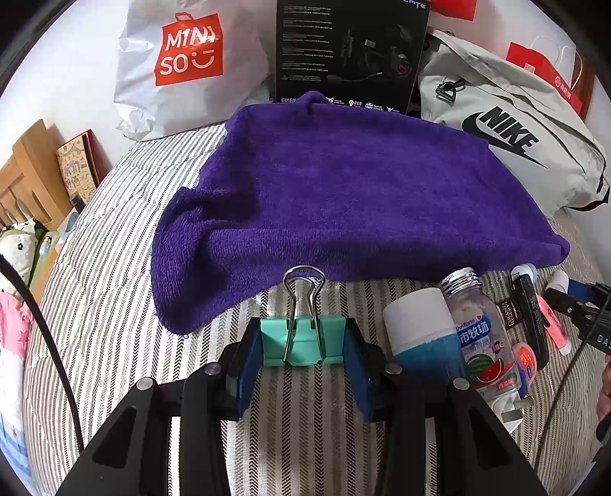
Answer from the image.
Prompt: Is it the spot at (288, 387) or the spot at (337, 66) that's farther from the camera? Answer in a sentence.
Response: The spot at (337, 66) sits farther back.

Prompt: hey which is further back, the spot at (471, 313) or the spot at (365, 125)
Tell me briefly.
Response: Probably the spot at (365, 125).

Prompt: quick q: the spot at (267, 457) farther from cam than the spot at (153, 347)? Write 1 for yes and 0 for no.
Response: 0

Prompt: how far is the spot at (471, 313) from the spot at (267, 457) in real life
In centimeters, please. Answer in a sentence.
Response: It's about 13.0cm.

